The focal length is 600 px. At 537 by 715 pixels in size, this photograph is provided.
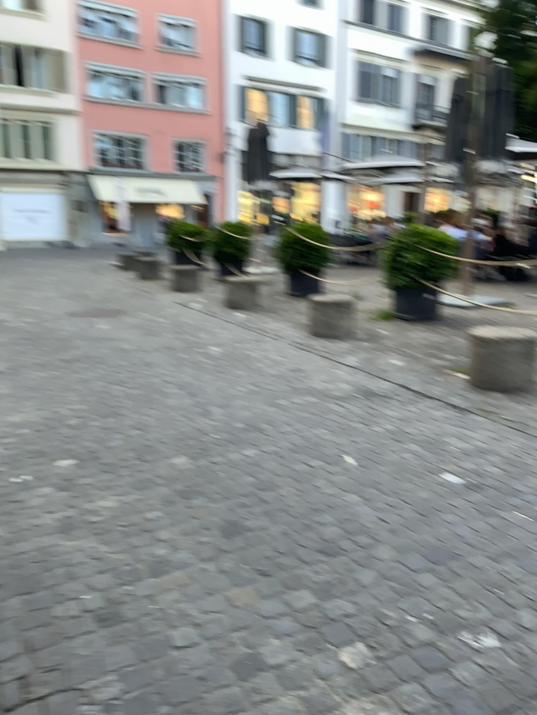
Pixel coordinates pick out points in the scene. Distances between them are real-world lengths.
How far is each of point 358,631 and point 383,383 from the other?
3080 mm

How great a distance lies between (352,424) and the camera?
3.76m

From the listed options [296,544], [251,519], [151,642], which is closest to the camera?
[151,642]

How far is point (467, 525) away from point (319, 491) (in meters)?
0.68

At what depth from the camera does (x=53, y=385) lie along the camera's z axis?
15.1 feet

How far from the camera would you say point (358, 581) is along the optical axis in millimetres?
2131

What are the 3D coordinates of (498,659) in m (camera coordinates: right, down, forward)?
(0.68, 0.91, 1.76)

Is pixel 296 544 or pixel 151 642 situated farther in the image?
pixel 296 544

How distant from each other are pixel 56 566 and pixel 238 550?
0.69m

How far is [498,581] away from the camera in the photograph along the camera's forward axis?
84.0 inches

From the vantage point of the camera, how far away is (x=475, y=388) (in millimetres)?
4719

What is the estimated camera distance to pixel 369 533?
245 cm

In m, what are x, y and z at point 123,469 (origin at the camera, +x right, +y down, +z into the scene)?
(-0.75, 0.62, 3.11)

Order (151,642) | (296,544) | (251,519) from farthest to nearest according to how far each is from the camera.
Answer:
(251,519) → (296,544) → (151,642)

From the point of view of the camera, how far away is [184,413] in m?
3.96

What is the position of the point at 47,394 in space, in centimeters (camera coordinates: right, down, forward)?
(-162, 33, 440)

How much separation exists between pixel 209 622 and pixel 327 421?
201 centimetres

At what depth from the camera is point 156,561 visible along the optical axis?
2.28m

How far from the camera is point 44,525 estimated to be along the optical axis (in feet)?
8.43

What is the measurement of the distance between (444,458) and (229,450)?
1.19 m

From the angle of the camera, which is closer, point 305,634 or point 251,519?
point 305,634

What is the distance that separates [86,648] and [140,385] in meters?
2.87
